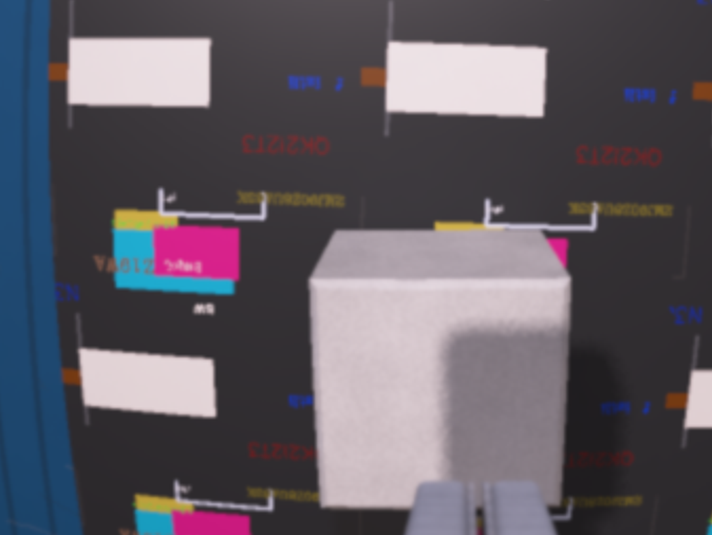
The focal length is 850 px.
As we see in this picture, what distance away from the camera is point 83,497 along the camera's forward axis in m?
0.21

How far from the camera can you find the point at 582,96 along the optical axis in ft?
0.58

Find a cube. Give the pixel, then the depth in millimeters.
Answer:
(438,364), 148 millimeters

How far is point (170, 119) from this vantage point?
0.19 meters

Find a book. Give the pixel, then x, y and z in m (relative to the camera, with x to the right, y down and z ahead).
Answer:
(402,96), at (0.010, -0.037, 0.182)

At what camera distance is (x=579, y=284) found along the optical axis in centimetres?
18.9

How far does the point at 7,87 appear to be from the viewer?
0.741 ft

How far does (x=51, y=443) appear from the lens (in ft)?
0.83

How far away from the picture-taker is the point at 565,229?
0.19 metres
